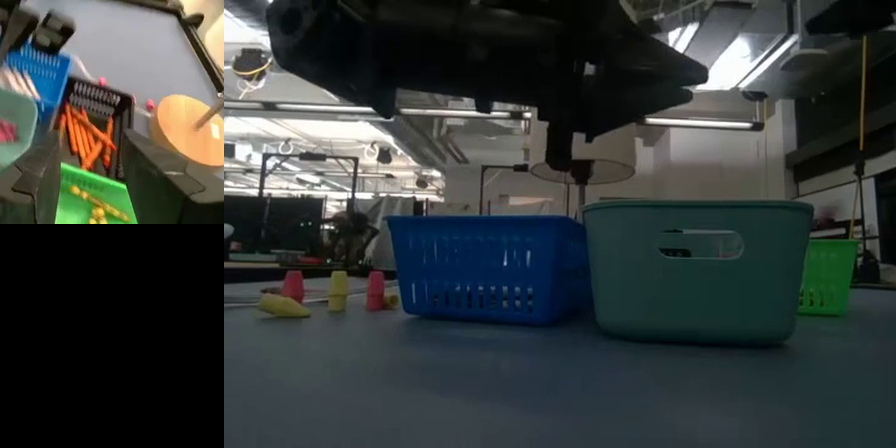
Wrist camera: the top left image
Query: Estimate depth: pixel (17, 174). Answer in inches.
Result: 2.6
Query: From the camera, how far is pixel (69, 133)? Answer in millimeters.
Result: 394
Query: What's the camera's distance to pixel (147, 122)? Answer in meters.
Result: 0.486
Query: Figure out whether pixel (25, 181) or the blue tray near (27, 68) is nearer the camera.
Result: pixel (25, 181)
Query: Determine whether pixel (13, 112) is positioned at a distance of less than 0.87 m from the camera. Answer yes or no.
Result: Yes
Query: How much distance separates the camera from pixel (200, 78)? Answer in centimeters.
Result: 63.7
